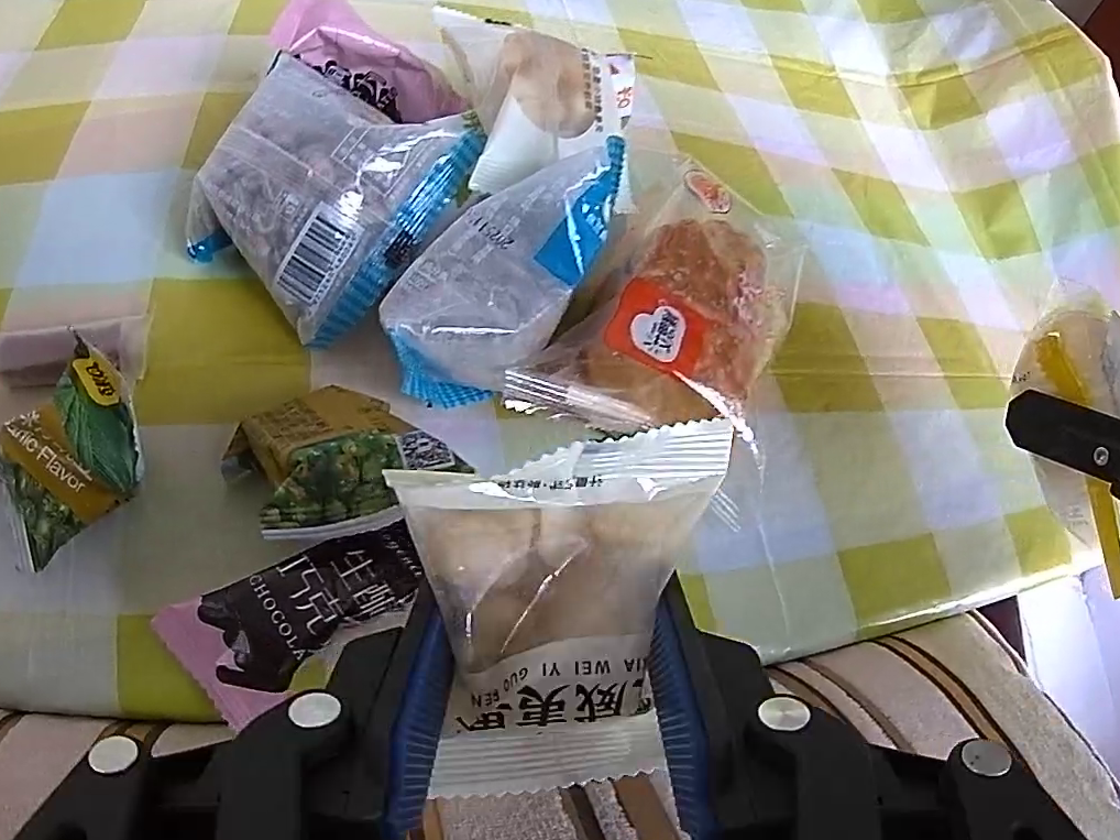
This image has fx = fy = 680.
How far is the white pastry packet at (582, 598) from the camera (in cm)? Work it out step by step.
Actual span ≈ 4.8 cm
Opposite edges: (558, 450), (602, 720)
Apparent span = √((602 − 558)² + (720 − 450)²) = 274 px
Distance = focal length × actual span ÷ apparent span = 680 × 4.8 ÷ 274 = 11.9 cm
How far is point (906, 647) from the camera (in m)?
0.206
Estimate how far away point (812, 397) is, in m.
0.257
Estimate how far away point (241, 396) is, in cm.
18.8
